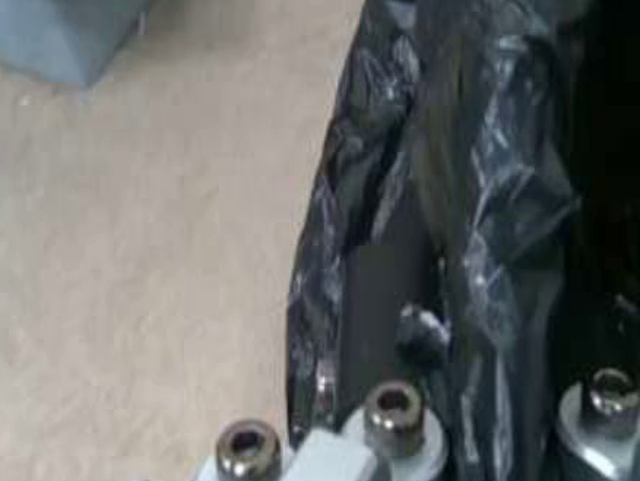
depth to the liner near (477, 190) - 10.8 cm
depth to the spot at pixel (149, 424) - 53.9 cm
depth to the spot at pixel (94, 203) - 65.5 cm
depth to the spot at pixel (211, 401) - 54.1 cm
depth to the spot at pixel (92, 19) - 69.7 cm
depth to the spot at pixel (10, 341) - 59.6 cm
